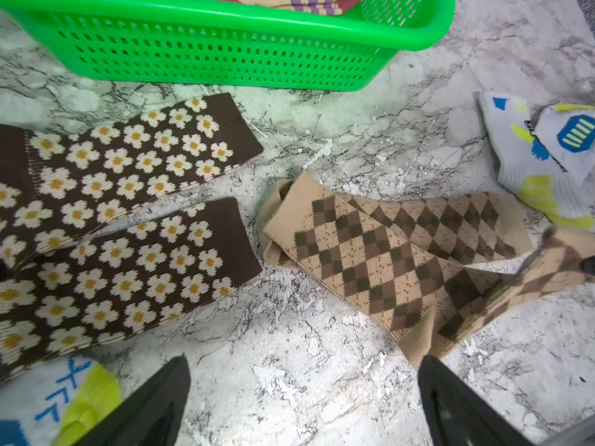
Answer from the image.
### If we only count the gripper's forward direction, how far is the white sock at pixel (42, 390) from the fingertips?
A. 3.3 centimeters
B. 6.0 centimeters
A

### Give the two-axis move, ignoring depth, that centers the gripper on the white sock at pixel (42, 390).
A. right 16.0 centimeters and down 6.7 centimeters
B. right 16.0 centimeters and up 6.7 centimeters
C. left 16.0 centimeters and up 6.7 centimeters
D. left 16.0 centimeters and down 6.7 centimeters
D

